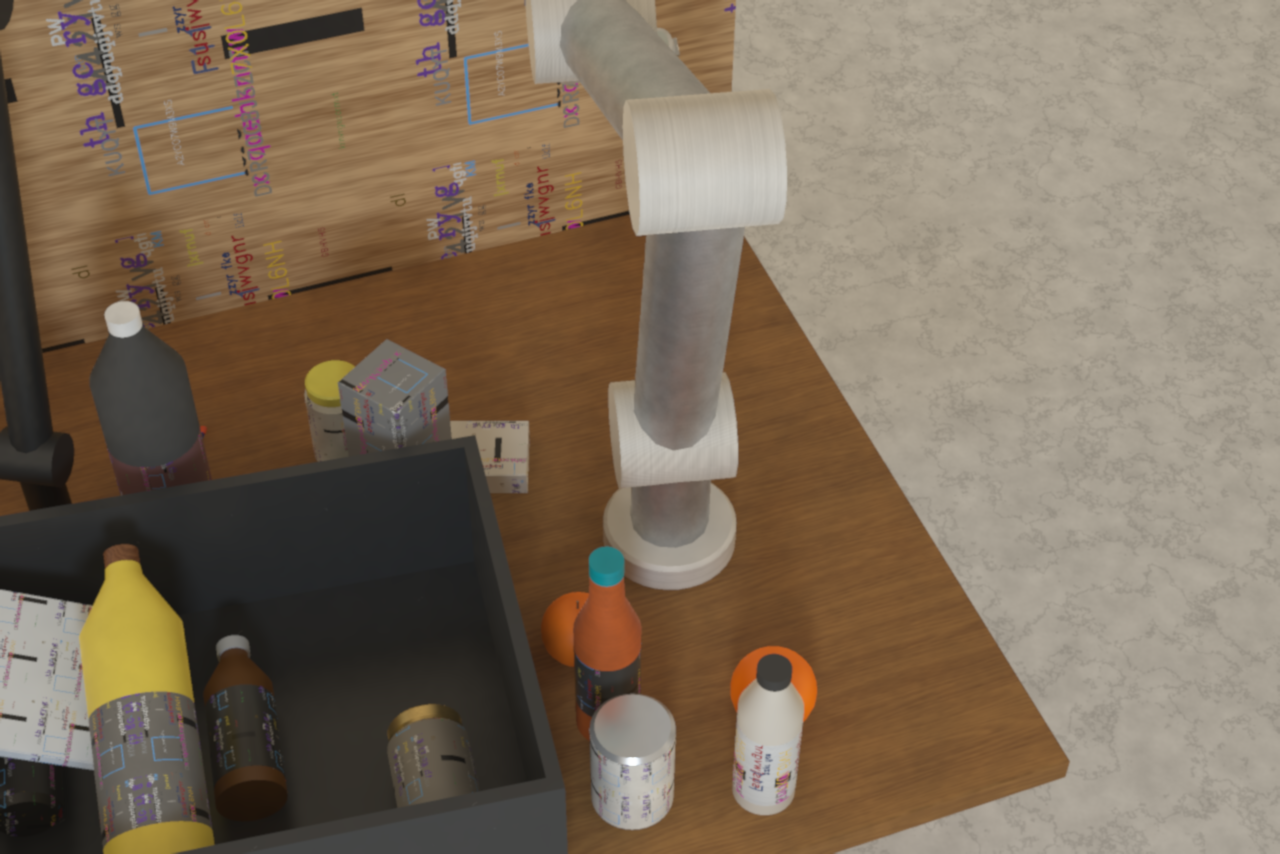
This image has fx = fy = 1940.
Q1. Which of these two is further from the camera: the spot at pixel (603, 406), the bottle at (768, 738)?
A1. the spot at pixel (603, 406)

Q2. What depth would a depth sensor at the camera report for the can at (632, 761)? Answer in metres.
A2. 1.64 m

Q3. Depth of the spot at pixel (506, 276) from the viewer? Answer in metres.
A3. 2.23 m

